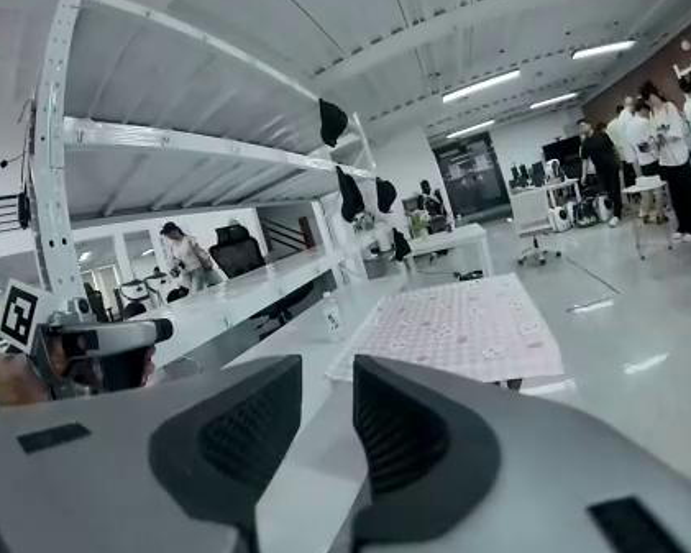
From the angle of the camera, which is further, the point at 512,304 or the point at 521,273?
the point at 521,273

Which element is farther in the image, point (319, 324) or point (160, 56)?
point (319, 324)

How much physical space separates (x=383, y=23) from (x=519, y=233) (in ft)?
8.982

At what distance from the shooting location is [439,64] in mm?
2545

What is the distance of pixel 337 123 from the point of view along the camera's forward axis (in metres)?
1.163

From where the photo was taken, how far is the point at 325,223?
2.217m

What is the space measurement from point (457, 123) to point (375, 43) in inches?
119.82

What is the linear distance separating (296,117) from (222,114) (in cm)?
47.1

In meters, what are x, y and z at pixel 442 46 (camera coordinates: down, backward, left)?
(-2.700, -2.138, -1.238)

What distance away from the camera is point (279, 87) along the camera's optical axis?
36.75 inches

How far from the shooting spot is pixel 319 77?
2274 millimetres

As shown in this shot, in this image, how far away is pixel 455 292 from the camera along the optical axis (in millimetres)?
1179

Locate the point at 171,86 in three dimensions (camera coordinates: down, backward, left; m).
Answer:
(-0.725, -0.657, 0.678)

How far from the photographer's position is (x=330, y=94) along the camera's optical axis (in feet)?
9.078

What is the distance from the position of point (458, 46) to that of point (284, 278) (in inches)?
125.63

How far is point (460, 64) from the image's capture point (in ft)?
7.717

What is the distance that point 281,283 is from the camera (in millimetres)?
699

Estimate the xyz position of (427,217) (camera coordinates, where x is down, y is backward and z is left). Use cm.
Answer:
(-52.0, -214.7, -74.7)

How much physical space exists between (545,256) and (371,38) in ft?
10.637

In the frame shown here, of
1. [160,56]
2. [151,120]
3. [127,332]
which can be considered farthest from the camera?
[151,120]

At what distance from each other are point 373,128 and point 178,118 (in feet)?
13.338

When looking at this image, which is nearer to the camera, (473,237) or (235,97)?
(235,97)

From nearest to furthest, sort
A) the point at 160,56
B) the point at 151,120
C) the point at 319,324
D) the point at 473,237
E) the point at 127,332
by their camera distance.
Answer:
the point at 127,332, the point at 160,56, the point at 151,120, the point at 319,324, the point at 473,237
